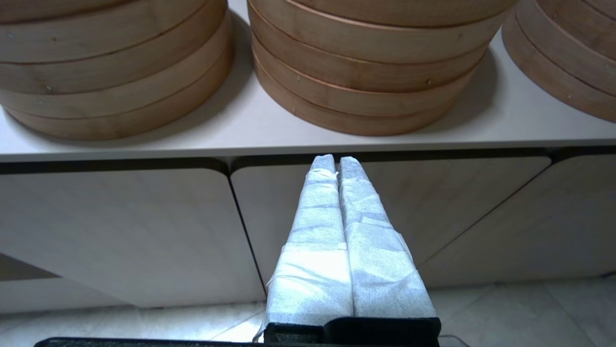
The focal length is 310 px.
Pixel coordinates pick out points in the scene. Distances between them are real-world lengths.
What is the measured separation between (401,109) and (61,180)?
348mm

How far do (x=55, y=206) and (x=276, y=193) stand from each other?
25.9 cm

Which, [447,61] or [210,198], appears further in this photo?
[210,198]

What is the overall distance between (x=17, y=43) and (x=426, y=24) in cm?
28.2

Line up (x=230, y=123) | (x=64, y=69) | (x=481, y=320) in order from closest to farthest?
(x=64, y=69) < (x=230, y=123) < (x=481, y=320)

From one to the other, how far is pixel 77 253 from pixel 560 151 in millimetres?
702

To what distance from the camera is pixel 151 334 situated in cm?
91.0

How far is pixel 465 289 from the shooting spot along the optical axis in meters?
1.05

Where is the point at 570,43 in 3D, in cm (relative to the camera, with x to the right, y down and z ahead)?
(28.7, -14.5, 34.0)

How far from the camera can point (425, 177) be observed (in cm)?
38.5

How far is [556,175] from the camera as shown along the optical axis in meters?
0.41

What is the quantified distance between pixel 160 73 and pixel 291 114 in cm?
12.6

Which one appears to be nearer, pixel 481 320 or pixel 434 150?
pixel 434 150

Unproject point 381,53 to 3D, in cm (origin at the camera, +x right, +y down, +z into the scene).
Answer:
(5.7, -9.6, 24.3)

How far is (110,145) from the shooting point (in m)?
0.29

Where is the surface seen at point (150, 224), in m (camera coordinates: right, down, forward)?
(-0.212, 0.064, 0.421)

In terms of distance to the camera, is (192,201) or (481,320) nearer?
(192,201)

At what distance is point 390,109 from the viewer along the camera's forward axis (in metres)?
0.29

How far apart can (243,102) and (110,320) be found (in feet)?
3.06

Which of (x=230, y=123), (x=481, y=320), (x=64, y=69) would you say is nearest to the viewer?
(x=64, y=69)

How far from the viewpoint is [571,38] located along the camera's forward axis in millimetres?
338

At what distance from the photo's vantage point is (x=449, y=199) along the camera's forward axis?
445mm

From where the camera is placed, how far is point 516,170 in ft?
1.29
